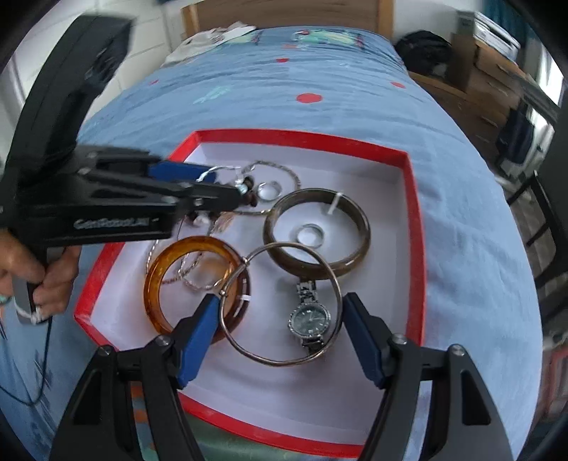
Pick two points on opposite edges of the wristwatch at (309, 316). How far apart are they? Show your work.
Real size: about 2.2 cm
Edge pixels: (291, 312), (330, 321)
Size in the image = sqrt((330 - 291)^2 + (321 - 312)^2) = 40 px
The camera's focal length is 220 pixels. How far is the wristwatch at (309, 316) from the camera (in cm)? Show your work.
Depth = focal length * real size / size in the image = 220 * 2.2 / 40 = 12.1 cm
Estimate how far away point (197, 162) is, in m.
0.206
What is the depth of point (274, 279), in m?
0.137
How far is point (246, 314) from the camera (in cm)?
12.6
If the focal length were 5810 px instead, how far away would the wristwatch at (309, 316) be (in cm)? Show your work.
Depth = focal length * real size / size in the image = 5810 * 2.2 / 40 = 319.6 cm
